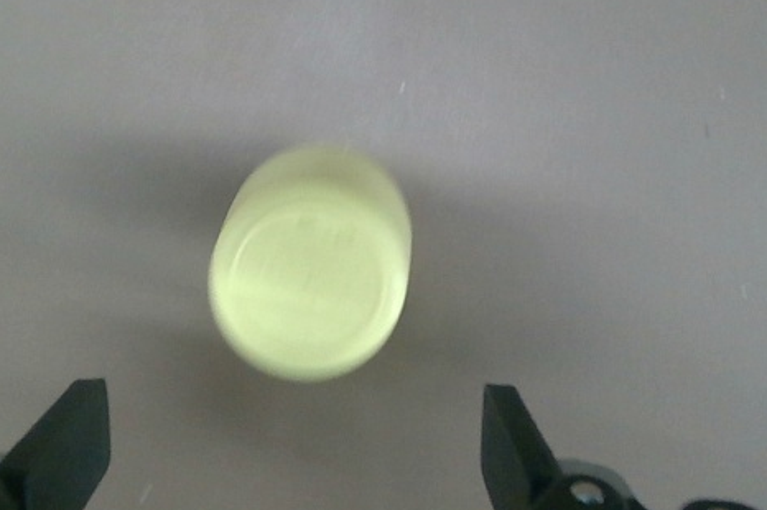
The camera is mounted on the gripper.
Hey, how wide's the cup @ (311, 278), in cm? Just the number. 5.5
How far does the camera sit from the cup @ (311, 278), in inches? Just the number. 6.9
